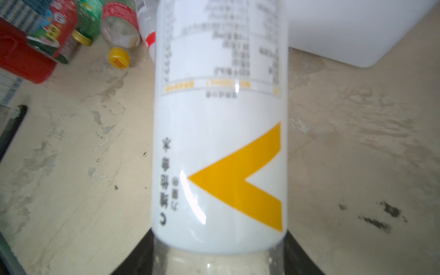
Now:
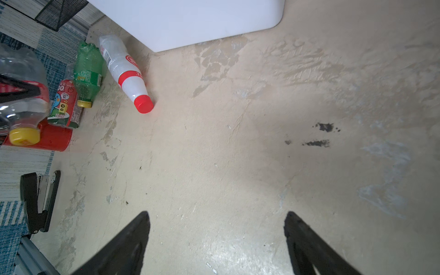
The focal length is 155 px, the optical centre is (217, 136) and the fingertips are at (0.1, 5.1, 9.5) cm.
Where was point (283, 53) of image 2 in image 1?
[364, 103]
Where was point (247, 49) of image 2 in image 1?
[321, 77]
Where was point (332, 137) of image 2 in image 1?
[396, 224]
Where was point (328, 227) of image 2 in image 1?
out of view
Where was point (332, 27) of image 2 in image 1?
[432, 103]
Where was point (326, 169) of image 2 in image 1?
[379, 256]
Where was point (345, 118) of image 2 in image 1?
[417, 211]
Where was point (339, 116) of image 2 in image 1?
[410, 206]
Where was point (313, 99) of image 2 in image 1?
[385, 173]
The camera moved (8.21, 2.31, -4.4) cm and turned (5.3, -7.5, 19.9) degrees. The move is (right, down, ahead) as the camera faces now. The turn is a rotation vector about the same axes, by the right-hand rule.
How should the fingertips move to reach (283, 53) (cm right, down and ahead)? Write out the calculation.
Same point in image 1: (364, 103)
Lens distortion: small
Without the rotation = (364, 103) rotated by (-5.3, 7.5, -19.9) degrees = (381, 57)
Disparity in x = 381 - 283 = 98 px
Pixels from centre = 381 - 217 = 164 px
Depth = (focal length * move right - pixels from centre * move ahead) / disparity = (155 * 8.21 - 164 * (-4.4)) / 98 = (1272.55 - (-721.6)) / 98 = 1994.15 / 98 = 20.3 cm
Right of the camera ~ 8.7 cm
Down from the camera ~ -10.2 cm
From the fingertips = (right, down, depth) - fingertips = (8.7, -10.2, 20.3) - (0.1, 5.1, 9.5) = (8.6, -15.3, 10.8) cm
Would the fingertips close on that exact spot? no
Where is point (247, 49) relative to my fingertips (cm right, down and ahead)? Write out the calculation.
Same point in image 1: (321, 77)
Lens distortion: small
Without the rotation = (321, 77) rotated by (-5.3, 7.5, -19.9) degrees = (321, 52)
Disparity in x = 321 - 247 = 74 px
Pixels from centre = 321 - 217 = 104 px
Depth = (focal length * move right - pixels from centre * move ahead) / disparity = (155 * 8.21 - 104 * (-4.4)) / 74 = (1272.55 - (-457.6)) / 74 = 1730.15 / 74 = 23.4 cm
Right of the camera ~ 4.5 cm
Down from the camera ~ -12.3 cm
From the fingertips = (right, down, depth) - fingertips = (4.5, -12.3, 23.4) - (0.1, 5.1, 9.5) = (4.4, -17.4, 13.9) cm
Would the fingertips close on that exact spot? no
